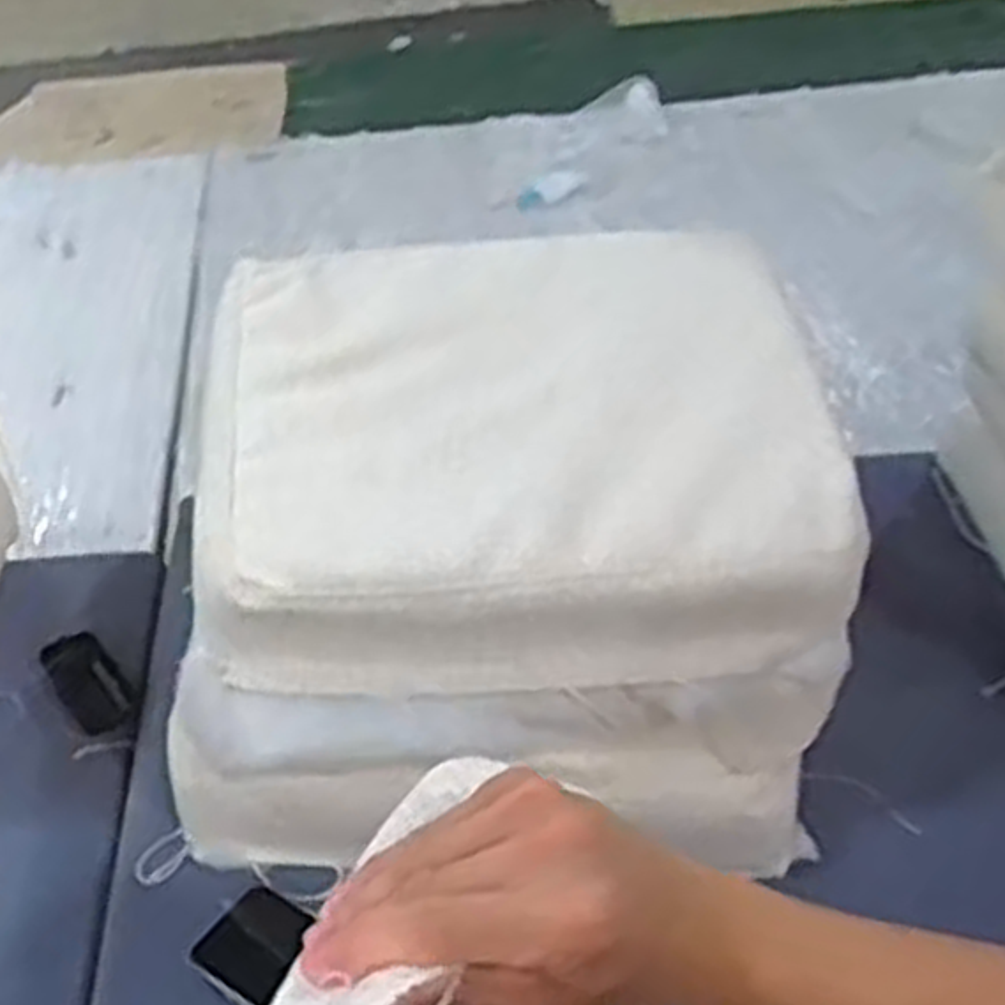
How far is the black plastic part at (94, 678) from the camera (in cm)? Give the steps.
Edge pixels: (60, 636), (125, 734)
Physical size ≈ 10.1 cm
Size in the image = √((125 - 60)² + (734 - 636)²) = 118 px
Focal length ≈ 1370 px
Depth = focal length × physical size / size in the image = 1370 × 10.1 / 118 = 117.3 cm
